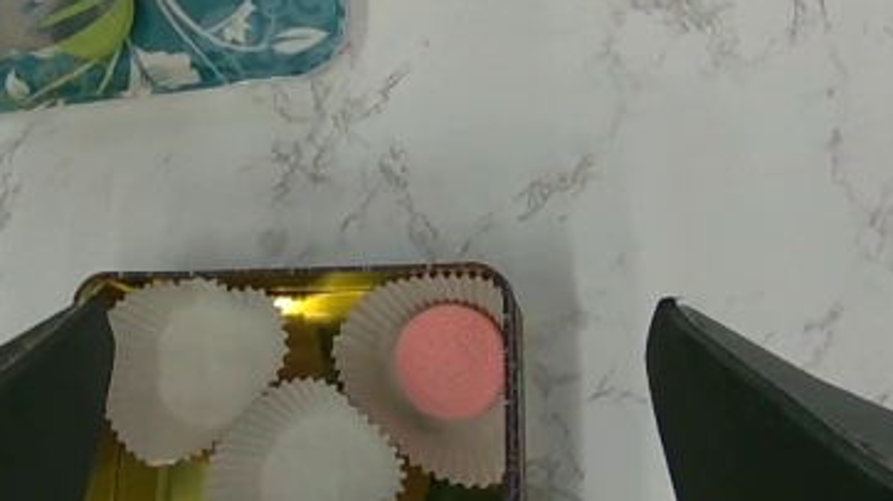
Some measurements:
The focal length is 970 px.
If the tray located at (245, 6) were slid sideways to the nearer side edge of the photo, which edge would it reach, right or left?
left
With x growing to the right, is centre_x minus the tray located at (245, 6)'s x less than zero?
no
